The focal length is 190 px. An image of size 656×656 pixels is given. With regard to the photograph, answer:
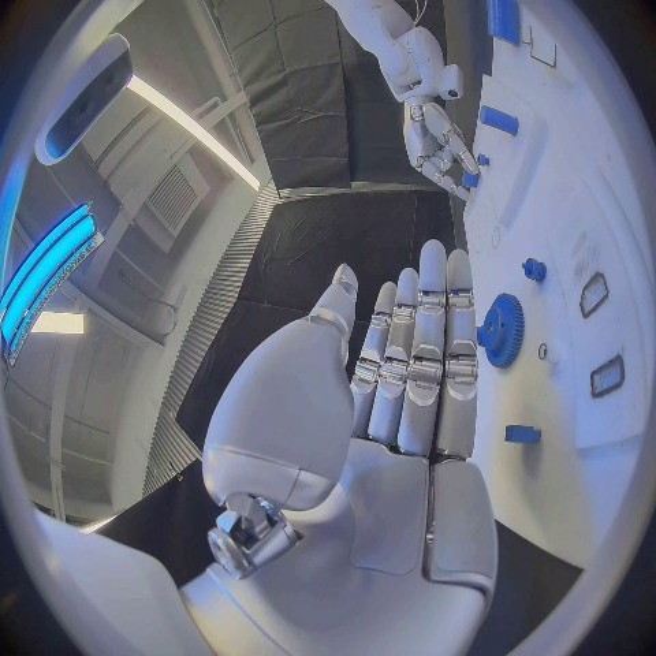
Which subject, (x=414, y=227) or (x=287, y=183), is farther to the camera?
(x=287, y=183)

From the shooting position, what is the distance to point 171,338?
1.186 meters

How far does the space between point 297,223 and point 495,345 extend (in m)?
1.232

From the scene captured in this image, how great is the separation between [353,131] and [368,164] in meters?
0.200

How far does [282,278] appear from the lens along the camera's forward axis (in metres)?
1.011

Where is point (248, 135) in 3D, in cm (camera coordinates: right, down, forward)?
(-112.2, -211.2, 183.8)

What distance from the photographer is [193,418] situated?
0.804 meters

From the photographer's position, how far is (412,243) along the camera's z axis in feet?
2.799

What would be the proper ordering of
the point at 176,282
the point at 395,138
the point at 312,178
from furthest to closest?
1. the point at 176,282
2. the point at 312,178
3. the point at 395,138

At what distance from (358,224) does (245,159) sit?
2.129 metres

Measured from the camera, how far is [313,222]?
1.105 metres

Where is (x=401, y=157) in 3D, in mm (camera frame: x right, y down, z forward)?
(429, -848, 903)

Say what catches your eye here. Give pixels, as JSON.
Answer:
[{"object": "blue gear", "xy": [502, 330]}]

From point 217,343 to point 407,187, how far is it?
1412 millimetres

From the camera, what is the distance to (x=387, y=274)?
0.834 meters

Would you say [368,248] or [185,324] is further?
[185,324]

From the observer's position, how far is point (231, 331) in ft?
3.209

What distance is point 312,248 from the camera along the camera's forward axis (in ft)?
3.354
